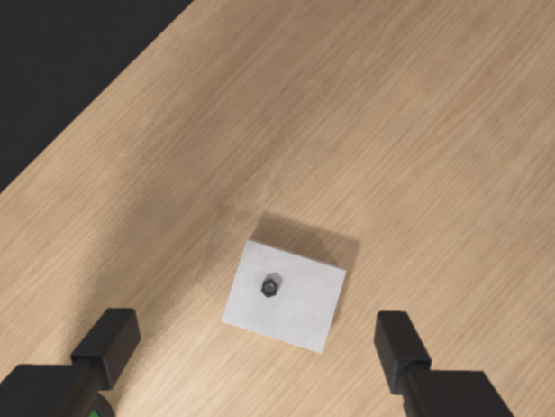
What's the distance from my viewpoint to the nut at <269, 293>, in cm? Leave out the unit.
38.7
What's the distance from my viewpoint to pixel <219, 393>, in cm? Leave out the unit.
42.9
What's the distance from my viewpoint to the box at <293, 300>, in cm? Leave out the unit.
39.4
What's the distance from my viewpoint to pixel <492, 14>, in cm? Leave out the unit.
46.7
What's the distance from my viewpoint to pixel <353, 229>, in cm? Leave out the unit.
44.5
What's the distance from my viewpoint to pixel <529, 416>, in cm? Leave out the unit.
42.5
